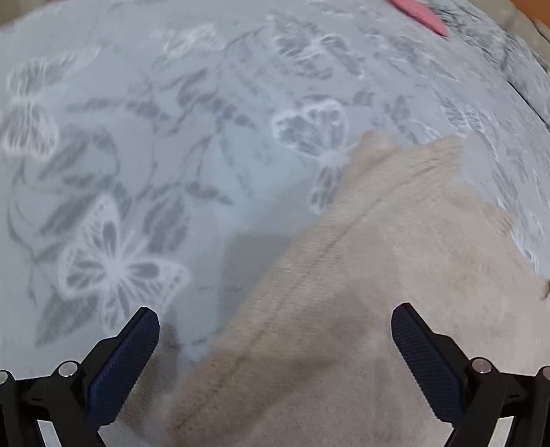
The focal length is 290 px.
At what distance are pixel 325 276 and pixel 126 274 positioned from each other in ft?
0.310

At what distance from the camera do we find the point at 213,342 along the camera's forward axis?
126 millimetres

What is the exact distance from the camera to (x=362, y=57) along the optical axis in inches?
12.43

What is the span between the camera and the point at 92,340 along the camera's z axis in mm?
106

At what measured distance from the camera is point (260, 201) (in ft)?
0.552

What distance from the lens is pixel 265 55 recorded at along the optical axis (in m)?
0.245

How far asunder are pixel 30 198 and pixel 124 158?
0.216ft

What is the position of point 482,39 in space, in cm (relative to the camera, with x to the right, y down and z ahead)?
(97.1, -85.6, 86.0)

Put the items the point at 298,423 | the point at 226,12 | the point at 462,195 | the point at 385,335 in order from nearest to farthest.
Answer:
1. the point at 298,423
2. the point at 385,335
3. the point at 462,195
4. the point at 226,12

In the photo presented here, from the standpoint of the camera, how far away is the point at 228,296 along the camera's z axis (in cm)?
13.8

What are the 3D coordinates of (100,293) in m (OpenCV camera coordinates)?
(-0.084, 0.034, 0.117)

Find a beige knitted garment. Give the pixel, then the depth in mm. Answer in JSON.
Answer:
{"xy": [367, 293], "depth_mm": 124}

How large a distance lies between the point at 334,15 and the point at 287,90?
0.938 feet

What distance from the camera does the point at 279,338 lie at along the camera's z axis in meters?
0.105

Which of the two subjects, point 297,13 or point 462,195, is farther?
point 297,13

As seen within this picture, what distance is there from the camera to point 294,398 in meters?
0.098

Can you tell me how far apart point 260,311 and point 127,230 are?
0.082 m
